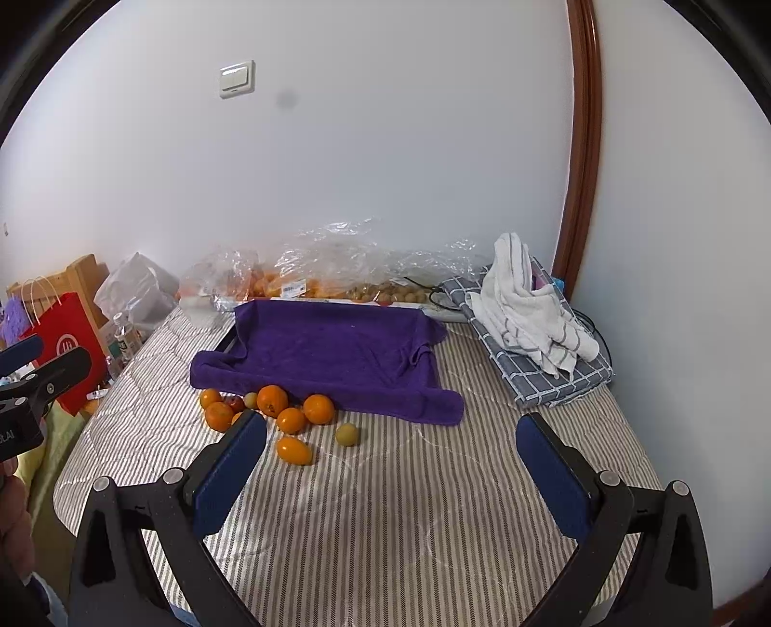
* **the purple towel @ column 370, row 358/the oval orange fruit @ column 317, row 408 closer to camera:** The oval orange fruit
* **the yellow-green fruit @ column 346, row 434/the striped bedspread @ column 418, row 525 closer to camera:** The striped bedspread
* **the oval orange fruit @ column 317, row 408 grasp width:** 39mm
